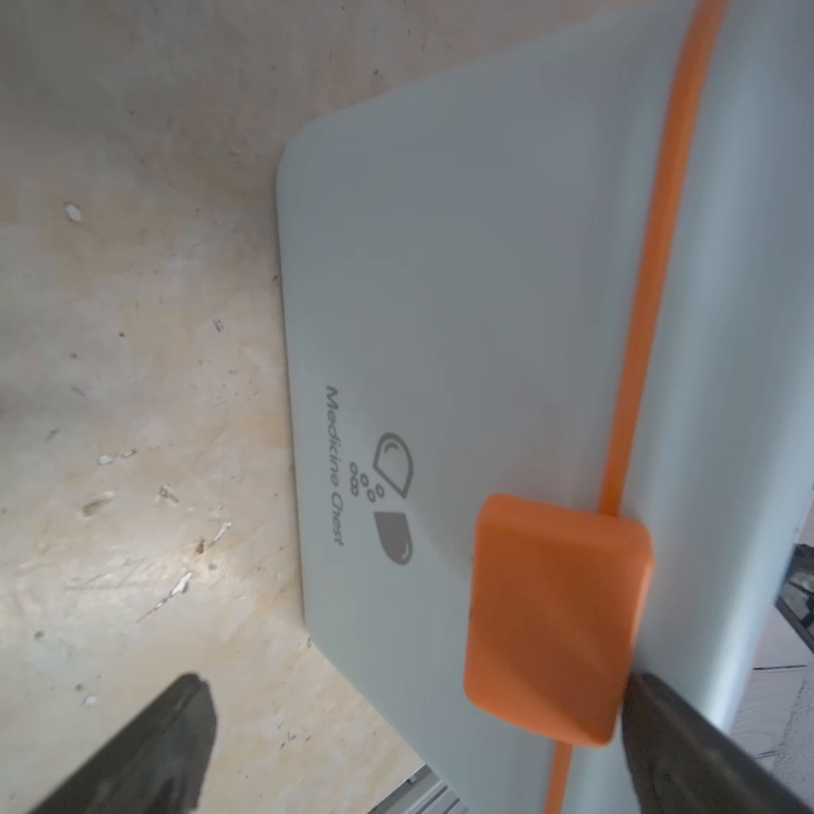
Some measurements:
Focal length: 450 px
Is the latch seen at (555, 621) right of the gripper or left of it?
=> The latch seen at (555, 621)? right.
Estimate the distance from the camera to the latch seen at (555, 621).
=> Somewhere near 8.7 cm.
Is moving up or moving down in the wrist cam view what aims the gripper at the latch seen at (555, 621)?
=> The gripper should go up.
